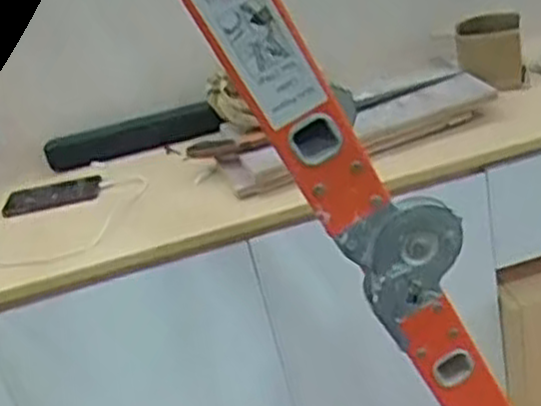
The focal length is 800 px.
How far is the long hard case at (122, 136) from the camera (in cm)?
149.7
